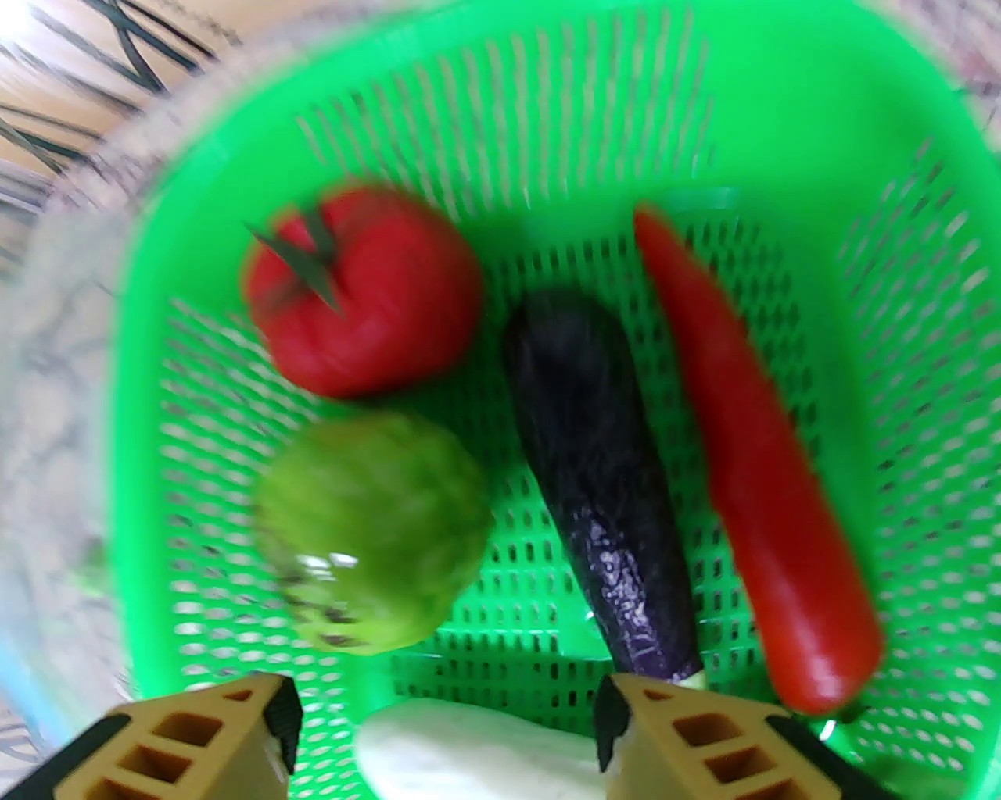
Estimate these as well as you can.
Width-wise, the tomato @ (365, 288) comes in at 0.074 m.
